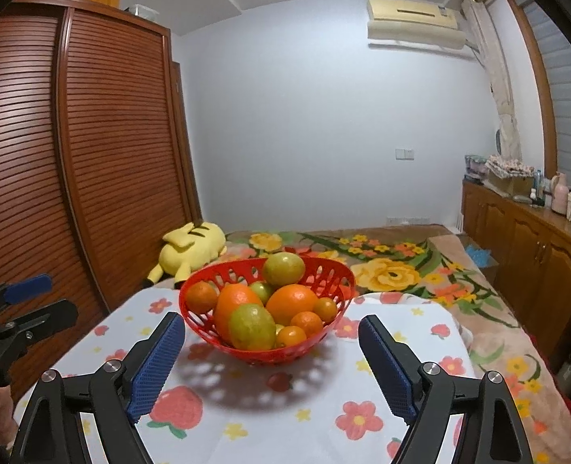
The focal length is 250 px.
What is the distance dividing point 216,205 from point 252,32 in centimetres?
177.7

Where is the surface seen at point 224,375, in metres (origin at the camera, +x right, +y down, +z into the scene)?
(-0.084, 0.200, 0.299)

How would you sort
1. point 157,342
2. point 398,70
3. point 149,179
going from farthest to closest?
point 398,70
point 149,179
point 157,342

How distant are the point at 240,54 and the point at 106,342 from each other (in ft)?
7.785

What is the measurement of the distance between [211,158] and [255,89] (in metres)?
0.790

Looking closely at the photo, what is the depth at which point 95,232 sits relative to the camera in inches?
28.97

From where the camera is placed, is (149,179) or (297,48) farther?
(297,48)

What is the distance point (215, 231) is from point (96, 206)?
0.651 meters

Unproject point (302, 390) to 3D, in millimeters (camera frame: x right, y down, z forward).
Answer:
(24, 200, 271)

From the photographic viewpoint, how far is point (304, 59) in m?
1.768

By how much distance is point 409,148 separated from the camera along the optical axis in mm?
1866

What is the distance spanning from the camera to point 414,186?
1971 millimetres

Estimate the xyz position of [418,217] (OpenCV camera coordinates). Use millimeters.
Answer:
(1219, -146, 2056)

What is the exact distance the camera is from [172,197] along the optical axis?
4.041 feet

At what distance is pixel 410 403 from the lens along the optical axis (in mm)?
60

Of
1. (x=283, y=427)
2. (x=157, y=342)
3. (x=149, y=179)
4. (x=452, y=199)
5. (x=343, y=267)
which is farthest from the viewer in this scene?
(x=452, y=199)

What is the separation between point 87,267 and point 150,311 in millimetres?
542

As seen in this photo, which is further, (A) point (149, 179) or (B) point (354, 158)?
(B) point (354, 158)

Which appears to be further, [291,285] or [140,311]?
[140,311]

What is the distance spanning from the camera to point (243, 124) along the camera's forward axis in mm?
2092

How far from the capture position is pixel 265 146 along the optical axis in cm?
213.0

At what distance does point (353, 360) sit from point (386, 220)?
6.647 feet

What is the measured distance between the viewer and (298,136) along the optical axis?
80.40 inches
